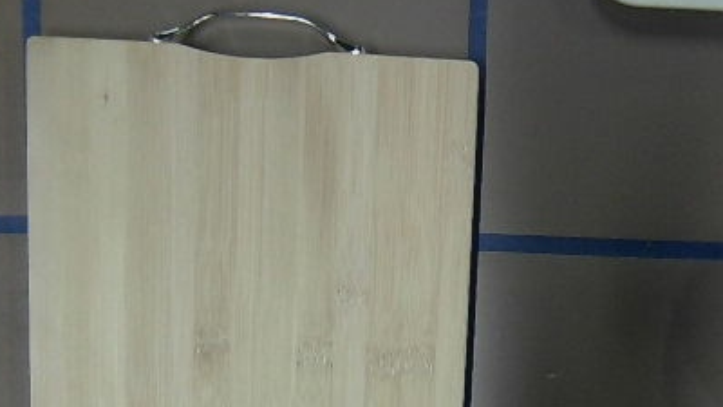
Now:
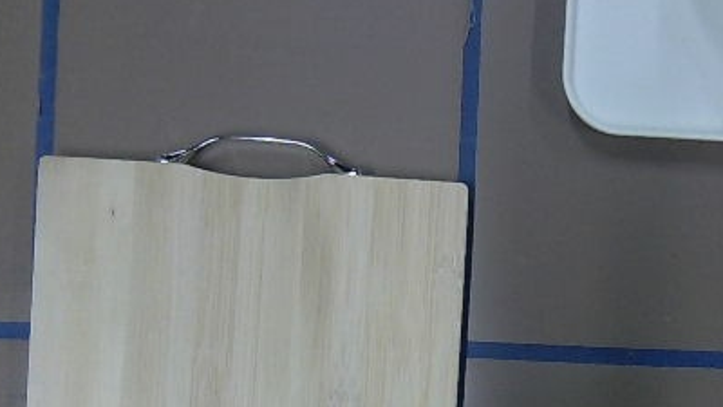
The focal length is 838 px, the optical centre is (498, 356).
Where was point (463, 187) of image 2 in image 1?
[473, 65]
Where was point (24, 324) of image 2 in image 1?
[21, 218]
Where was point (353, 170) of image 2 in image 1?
[356, 49]
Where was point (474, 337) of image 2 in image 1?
[486, 229]
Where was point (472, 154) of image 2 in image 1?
[483, 30]
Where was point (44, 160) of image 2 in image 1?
[31, 41]
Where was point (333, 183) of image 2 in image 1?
[335, 63]
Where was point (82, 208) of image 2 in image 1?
[73, 94]
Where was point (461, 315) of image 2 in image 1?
[473, 205]
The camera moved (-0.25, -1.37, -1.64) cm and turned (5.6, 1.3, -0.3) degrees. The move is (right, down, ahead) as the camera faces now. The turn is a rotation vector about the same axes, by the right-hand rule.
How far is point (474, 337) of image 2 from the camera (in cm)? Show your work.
In image 1: (486, 229)
Lens distortion: small
Without the rotation = (486, 229) rotated by (-5.6, -1.3, 0.3) degrees = (468, 312)
Parallax in y = 312 - 337 = -25 px
Pixels from centre = 312 - 356 = -44 px
Depth = (focal length × move down - pixels from centre × move ahead) / parallax = (838 × (-1.37) - (-44) × (-1.64)) / (-25) = (-1148.06 - 72.16) / (-25) = -1220.22 / (-25) = 48.8 cm
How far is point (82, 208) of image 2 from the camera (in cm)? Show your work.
In image 1: (73, 94)
Lens distortion: small
Without the rotation = (73, 94) rotated by (-5.6, -1.3, 0.3) degrees = (61, 177)
Parallax in y = 177 - 208 = -31 px
Pixels from centre = 177 - 356 = -179 px
Depth = (focal length × move down - pixels from centre × move ahead) / parallax = (838 × (-1.37) - (-179) × (-1.64)) / (-31) = (-1148.06 - 293.56) / (-31) = -1441.62 / (-31) = 46.5 cm
